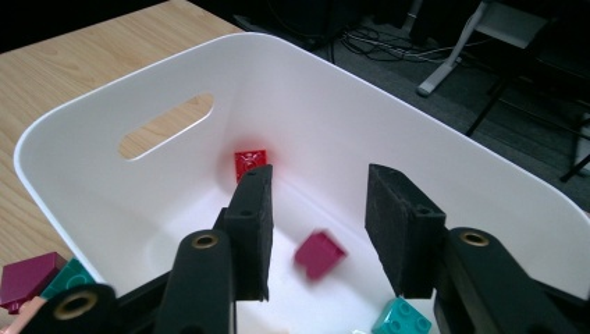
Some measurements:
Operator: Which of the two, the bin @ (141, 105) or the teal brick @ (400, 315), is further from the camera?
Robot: the teal brick
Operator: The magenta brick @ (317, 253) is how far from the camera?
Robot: 26.0 cm
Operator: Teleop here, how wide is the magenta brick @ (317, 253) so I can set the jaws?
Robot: 3.5 cm
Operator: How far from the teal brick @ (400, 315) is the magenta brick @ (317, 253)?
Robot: 7.8 cm
